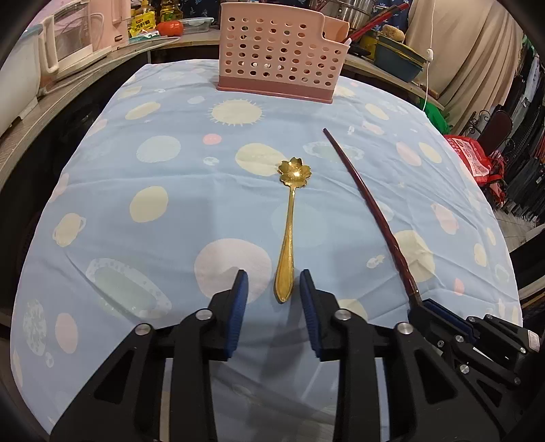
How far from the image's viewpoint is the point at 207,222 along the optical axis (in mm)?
143

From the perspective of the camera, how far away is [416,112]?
1.311ft

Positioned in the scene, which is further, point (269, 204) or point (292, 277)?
point (269, 204)

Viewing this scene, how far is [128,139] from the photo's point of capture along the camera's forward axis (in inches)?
7.26

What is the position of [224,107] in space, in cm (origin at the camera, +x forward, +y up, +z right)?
(23.4, 14.3, -6.2)

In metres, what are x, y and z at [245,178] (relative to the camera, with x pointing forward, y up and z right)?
(0.172, 0.035, -0.023)

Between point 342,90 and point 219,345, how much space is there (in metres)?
0.431

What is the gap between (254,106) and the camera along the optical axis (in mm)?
243

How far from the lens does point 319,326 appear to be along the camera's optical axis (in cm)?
7.3

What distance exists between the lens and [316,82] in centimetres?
26.4

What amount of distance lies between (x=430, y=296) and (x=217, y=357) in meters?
0.170

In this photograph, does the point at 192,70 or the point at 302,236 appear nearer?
the point at 302,236

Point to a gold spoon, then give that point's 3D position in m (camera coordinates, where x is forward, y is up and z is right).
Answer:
[290,231], at (0.150, -0.008, 0.012)

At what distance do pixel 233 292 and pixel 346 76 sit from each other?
0.833 meters

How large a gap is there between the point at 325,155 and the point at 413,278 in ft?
0.478

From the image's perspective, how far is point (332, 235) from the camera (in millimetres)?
153

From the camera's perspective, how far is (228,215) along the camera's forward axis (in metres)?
0.150
